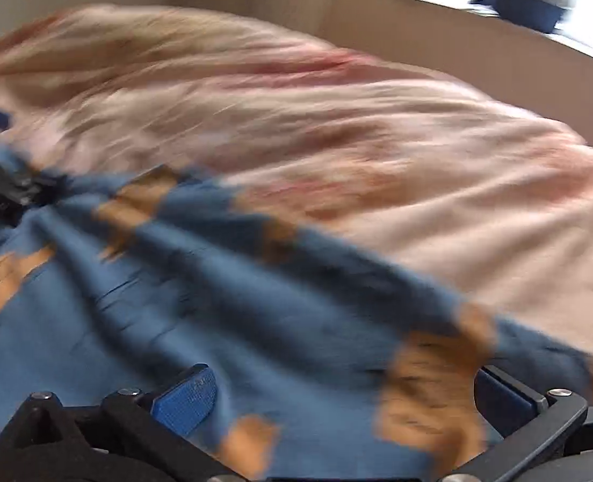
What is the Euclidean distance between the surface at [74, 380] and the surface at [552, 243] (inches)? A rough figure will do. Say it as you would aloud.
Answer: Ten inches
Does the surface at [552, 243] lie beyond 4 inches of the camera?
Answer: Yes
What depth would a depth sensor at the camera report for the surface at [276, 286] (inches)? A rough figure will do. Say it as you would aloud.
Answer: Seven inches
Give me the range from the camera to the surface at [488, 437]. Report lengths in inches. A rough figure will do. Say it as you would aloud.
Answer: Five inches
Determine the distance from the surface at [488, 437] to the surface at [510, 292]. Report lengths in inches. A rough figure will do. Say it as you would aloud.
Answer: Three inches
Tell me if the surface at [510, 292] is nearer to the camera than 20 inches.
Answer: Yes
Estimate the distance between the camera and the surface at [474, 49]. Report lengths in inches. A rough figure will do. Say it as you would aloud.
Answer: Fifty inches
